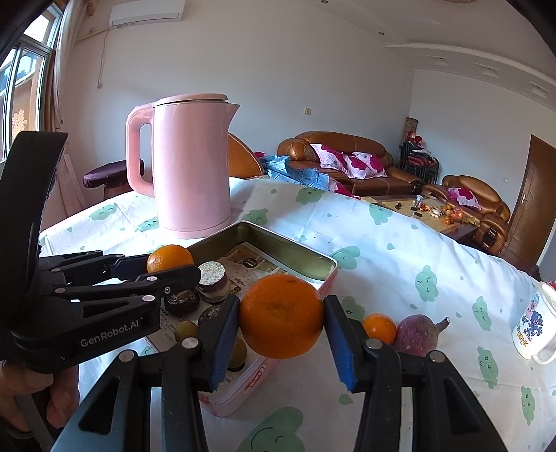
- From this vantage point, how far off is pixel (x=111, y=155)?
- It's about 1719 millimeters away.
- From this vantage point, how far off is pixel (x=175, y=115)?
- It's about 264 millimeters away.
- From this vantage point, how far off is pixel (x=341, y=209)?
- It's about 381 millimeters away.
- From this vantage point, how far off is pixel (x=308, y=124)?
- It's about 2718 millimeters away.
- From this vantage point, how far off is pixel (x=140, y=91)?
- It's about 1589 millimeters away.
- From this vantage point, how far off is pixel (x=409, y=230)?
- It's about 328 millimeters away.
